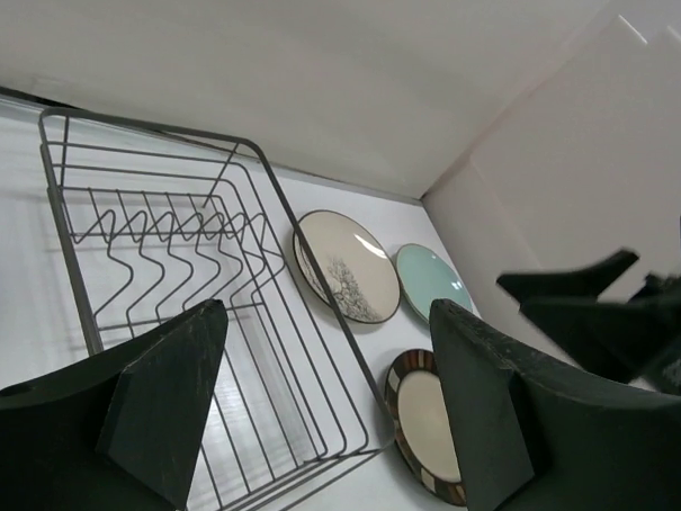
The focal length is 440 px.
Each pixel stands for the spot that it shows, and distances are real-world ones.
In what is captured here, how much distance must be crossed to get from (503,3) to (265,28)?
39.0cm

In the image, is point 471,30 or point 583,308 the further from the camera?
point 471,30

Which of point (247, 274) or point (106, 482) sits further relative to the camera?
point (247, 274)

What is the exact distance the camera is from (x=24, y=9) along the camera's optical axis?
0.462 meters

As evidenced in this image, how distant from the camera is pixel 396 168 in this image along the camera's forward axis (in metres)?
0.958

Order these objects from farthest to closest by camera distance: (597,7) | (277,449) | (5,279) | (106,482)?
1. (597,7)
2. (277,449)
3. (5,279)
4. (106,482)

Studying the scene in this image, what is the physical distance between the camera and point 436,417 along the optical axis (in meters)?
0.644

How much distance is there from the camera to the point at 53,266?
1.422 ft

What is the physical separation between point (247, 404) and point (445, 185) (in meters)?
0.764

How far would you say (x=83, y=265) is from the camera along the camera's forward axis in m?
0.454

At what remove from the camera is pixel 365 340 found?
652 millimetres

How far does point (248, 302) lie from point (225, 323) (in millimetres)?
411

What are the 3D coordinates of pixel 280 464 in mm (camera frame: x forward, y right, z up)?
(461, -63, -220)

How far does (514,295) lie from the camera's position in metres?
0.389

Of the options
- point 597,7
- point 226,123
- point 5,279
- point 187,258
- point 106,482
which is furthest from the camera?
point 597,7

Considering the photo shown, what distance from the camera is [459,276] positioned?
100.6 centimetres

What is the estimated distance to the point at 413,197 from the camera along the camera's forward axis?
3.541ft

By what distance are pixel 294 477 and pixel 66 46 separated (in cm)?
54.7

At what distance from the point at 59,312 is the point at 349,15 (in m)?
0.514

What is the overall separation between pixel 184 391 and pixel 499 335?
0.080 meters

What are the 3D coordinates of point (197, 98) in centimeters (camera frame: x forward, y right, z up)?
(62.9, -20.4, 22.4)

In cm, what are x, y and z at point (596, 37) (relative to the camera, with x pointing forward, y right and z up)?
(81.0, 47.5, 40.5)

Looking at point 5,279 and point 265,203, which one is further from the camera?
point 265,203
